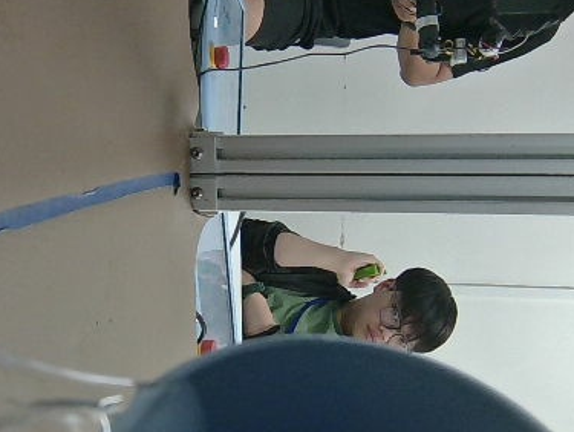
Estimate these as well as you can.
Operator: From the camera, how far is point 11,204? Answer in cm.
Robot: 31 cm
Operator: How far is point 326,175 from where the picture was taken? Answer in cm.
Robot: 56 cm
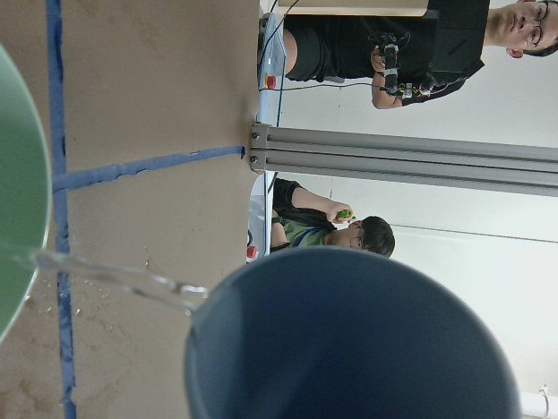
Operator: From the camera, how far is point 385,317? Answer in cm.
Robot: 16 cm
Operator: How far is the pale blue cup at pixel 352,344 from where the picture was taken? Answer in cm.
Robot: 16 cm
